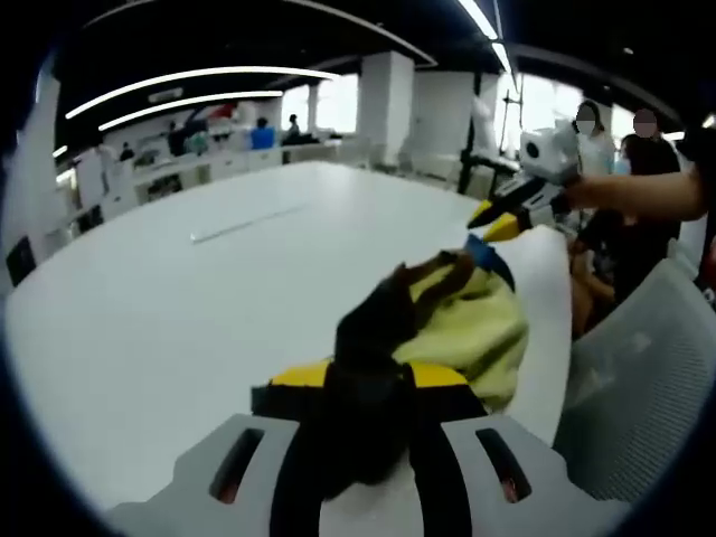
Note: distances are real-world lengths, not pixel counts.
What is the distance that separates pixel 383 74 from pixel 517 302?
448.0 cm

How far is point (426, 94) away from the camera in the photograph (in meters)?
3.860

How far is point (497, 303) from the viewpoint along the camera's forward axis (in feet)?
0.626

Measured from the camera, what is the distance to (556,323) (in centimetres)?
23.1

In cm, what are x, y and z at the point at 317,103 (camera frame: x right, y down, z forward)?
(-122.6, -389.2, 477.2)

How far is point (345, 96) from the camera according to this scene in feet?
14.158

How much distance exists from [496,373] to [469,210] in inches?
20.45

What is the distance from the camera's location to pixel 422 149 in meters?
4.376

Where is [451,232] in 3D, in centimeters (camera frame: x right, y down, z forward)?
(16.7, -6.1, 44.9)

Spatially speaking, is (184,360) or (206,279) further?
(206,279)

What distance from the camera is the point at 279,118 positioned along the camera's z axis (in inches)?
207.35

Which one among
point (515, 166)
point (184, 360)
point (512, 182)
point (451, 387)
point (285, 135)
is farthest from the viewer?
point (285, 135)

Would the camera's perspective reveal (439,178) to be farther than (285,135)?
Yes

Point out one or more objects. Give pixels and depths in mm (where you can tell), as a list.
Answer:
- white table (169, 303): 225 mm
- thin grey strip (227, 229): 407 mm
- chair (638, 369)

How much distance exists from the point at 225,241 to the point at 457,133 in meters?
4.687

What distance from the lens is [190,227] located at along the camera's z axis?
1.366 feet

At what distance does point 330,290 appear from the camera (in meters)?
0.280

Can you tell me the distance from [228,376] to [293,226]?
315 mm
